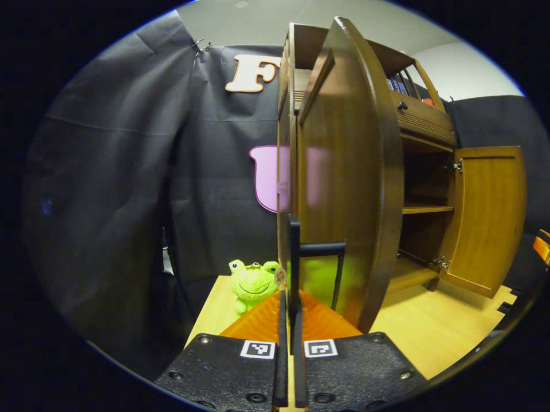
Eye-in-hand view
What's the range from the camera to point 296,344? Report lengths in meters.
about 0.062 meters

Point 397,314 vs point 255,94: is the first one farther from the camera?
no

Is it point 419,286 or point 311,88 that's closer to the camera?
point 311,88

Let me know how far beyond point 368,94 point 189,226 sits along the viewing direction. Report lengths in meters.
about 0.518 meters

